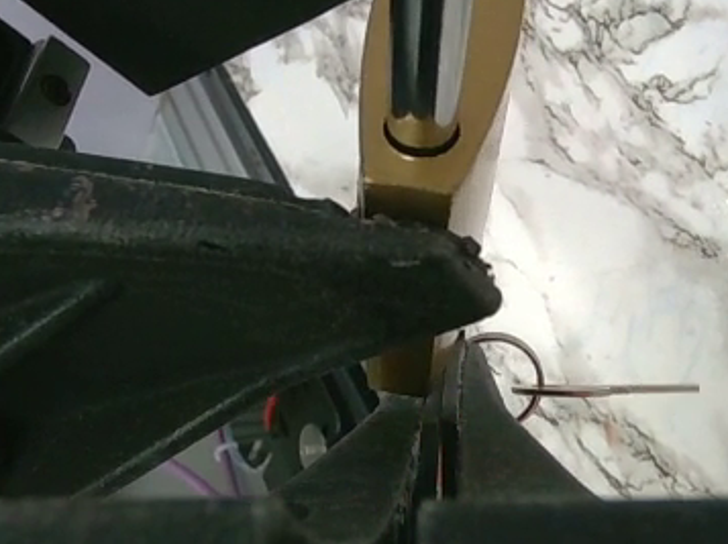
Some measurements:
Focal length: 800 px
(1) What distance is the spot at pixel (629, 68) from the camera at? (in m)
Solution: 0.285 m
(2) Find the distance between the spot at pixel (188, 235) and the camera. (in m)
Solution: 0.071 m
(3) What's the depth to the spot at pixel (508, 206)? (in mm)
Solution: 342 mm
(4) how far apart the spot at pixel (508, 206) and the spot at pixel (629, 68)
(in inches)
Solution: 3.2 in
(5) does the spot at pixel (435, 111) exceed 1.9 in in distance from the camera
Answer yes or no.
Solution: Yes
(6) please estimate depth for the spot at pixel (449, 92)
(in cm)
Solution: 7.4 cm
